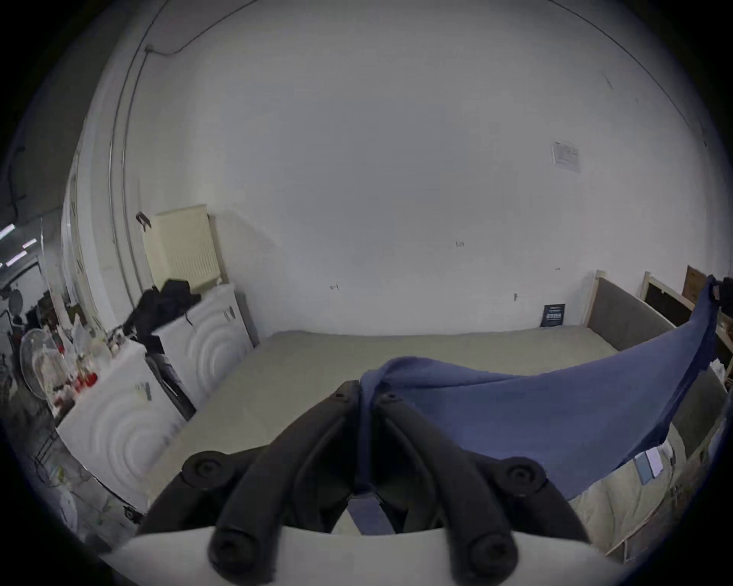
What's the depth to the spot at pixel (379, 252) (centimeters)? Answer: That's 102.2 centimeters.
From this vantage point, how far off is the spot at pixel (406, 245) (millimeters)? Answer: Roughly 989 millimeters.
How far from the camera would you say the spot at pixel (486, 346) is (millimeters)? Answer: Close to 932 millimeters.
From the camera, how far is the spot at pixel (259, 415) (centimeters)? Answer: Estimated at 65.8 centimeters.
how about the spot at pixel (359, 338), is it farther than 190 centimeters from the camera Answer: No
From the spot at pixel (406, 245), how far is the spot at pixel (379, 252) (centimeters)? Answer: approx 13.3 centimeters
